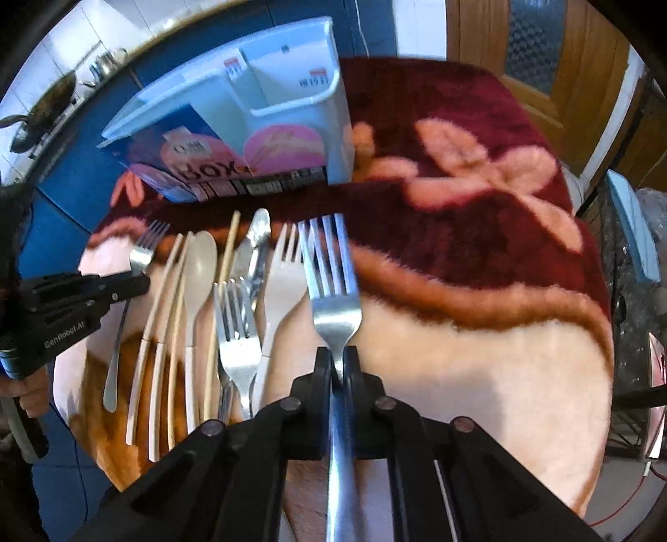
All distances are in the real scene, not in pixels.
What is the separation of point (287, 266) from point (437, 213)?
9.7 centimetres

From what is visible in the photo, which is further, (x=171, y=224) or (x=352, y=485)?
(x=171, y=224)

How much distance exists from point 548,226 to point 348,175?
15.4 cm

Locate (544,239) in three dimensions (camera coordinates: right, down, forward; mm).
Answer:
(140, -33, 125)

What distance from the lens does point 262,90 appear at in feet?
0.46

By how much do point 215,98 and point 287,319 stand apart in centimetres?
12.9

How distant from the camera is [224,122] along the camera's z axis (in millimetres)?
111

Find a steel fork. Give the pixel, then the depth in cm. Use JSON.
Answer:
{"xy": [236, 334], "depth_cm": 13.5}

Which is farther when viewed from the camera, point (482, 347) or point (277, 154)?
point (277, 154)

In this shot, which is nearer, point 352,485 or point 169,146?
point 352,485

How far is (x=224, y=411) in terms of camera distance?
12.3cm

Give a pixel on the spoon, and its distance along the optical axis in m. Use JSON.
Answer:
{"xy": [198, 275], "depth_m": 0.155}

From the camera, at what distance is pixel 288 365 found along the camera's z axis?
130 millimetres

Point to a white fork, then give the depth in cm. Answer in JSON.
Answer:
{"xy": [284, 275], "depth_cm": 14.8}

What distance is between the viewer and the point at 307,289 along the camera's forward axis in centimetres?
14.3

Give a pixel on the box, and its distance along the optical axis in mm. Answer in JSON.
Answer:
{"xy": [267, 125], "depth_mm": 121}

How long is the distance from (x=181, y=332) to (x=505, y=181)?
278 mm

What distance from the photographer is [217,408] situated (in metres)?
0.13

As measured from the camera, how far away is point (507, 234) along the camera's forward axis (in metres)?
0.13

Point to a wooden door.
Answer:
(542, 50)

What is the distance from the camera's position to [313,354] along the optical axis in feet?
0.43

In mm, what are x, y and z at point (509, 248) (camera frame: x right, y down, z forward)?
(107, -25, 129)
